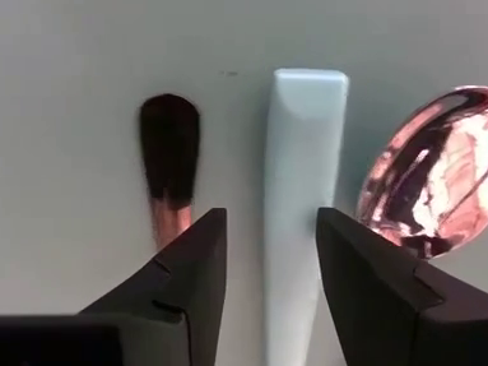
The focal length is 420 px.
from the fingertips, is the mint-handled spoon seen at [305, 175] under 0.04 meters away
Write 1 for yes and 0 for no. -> 1
